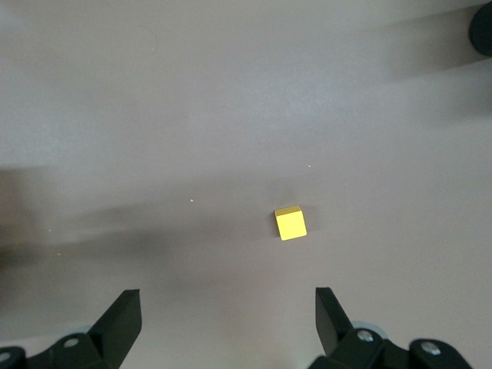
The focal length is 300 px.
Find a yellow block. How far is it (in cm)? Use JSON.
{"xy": [291, 222], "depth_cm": 55.7}
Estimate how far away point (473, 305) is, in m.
0.62
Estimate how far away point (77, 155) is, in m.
0.59
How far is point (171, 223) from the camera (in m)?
0.61
